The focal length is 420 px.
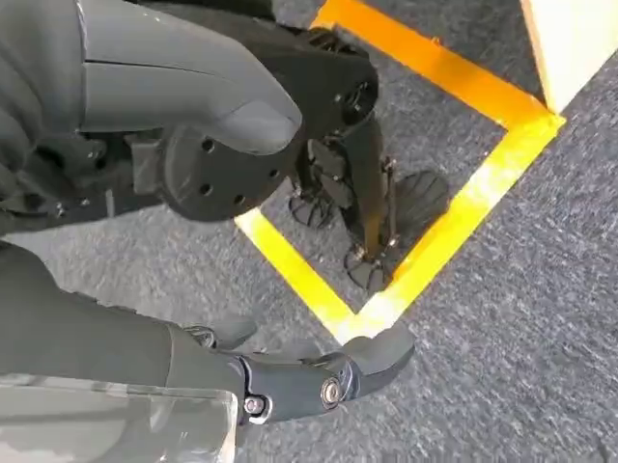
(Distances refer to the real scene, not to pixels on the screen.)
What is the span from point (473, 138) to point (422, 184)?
116 millimetres

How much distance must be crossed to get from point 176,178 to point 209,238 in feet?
2.585

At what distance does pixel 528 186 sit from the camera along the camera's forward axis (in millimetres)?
672

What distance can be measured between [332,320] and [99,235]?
2.813ft

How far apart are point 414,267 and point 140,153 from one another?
584mm

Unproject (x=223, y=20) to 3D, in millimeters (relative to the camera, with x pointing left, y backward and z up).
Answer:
(69, -336, 171)

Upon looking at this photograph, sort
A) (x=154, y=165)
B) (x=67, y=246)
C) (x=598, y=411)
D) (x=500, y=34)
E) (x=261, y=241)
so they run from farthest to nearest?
(x=67, y=246) > (x=261, y=241) > (x=500, y=34) > (x=598, y=411) > (x=154, y=165)

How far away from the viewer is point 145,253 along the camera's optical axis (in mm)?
1156

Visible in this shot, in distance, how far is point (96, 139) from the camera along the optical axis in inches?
9.92

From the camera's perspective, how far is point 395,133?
2.665 feet

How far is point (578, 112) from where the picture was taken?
65.2 centimetres

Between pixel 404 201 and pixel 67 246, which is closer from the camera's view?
pixel 404 201

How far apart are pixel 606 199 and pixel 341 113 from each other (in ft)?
1.496

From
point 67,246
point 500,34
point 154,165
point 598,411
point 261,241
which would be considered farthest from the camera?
point 67,246

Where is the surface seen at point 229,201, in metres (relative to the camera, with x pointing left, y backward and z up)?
(0.059, -0.307, 0.022)

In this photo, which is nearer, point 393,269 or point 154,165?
point 154,165

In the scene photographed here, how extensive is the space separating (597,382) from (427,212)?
1.138ft

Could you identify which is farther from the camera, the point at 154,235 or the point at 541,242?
the point at 154,235

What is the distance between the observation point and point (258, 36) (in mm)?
328

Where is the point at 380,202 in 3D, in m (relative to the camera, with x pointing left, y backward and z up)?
(-0.100, -0.588, 0.041)

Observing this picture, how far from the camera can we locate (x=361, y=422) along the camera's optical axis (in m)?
0.749

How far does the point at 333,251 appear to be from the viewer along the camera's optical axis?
0.840 metres

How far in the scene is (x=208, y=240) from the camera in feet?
3.390
